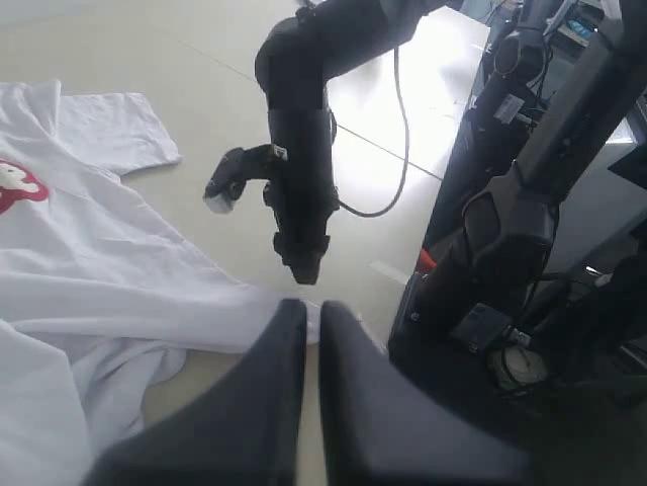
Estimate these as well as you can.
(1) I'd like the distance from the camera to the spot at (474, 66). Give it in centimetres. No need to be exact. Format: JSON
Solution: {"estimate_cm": 142}
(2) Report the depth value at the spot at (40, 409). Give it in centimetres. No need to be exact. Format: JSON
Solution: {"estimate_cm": 37}
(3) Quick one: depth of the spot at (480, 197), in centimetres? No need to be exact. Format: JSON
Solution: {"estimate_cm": 51}
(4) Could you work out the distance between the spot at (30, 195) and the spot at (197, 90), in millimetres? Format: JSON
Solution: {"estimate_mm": 354}
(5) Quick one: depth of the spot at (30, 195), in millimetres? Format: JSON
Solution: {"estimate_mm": 509}
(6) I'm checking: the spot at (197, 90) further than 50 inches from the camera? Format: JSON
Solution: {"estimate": false}
